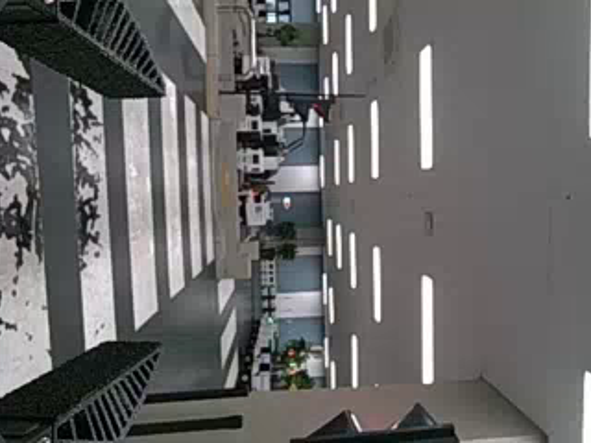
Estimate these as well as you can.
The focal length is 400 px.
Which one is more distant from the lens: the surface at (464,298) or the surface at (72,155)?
the surface at (464,298)

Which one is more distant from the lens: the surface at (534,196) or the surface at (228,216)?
the surface at (228,216)

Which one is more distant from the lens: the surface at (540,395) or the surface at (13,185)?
the surface at (540,395)

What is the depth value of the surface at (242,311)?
34.2 feet

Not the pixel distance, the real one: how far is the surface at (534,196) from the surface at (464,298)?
4.4 feet

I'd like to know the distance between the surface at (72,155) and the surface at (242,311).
27.9 feet

